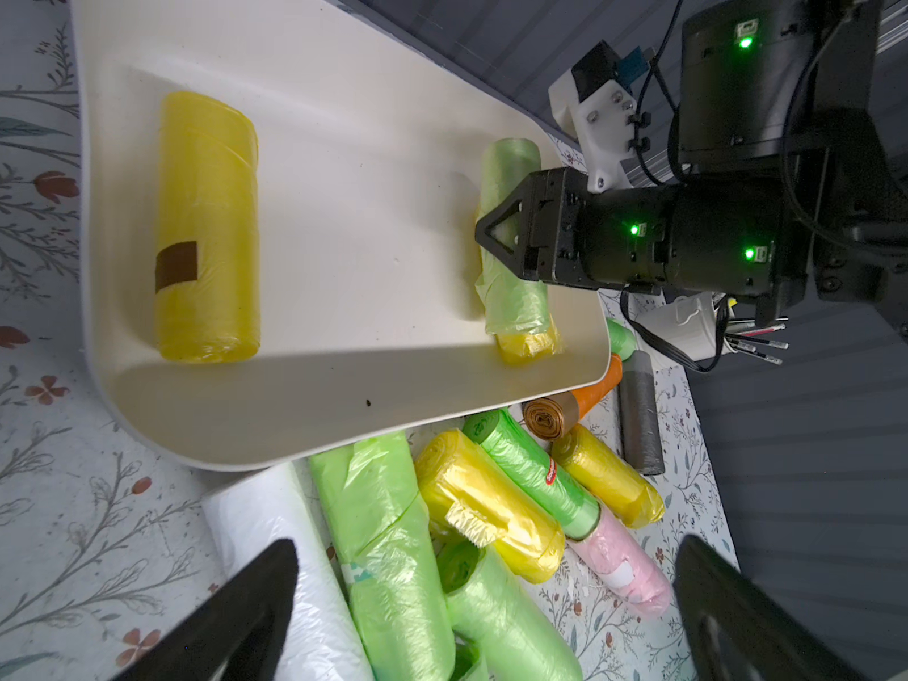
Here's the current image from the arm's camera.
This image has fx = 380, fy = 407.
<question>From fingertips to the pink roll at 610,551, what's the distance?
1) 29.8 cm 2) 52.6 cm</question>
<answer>1</answer>
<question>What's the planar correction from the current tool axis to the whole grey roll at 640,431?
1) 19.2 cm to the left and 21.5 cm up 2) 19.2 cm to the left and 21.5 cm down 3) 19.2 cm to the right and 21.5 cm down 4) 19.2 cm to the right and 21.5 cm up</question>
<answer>3</answer>
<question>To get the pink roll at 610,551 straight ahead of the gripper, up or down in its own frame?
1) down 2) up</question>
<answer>1</answer>
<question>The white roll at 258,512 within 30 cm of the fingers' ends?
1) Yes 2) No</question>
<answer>1</answer>
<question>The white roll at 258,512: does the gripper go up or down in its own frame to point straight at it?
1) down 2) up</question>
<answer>1</answer>
